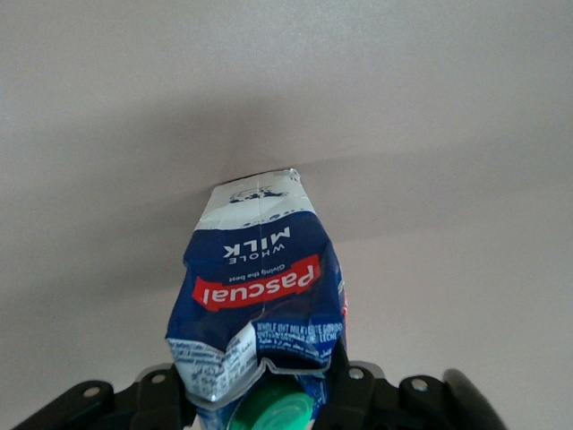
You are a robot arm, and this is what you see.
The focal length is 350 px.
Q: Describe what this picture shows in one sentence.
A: A crumpled blue and white Pascual whole milk carton with a green cap appears upside down between black gripper parts, against a plain pale grey surface.
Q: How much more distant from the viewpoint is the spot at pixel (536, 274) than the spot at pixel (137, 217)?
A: 0.059 m
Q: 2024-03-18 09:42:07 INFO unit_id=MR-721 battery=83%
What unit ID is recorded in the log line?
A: The unit ID in the log line is MR-721.
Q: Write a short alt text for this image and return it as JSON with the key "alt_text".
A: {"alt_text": "Upside-down Pascual whole milk carton between black gripper fingers against a plain grey background"}
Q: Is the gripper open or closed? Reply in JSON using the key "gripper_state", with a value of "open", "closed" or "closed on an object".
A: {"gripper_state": "closed on an object"}
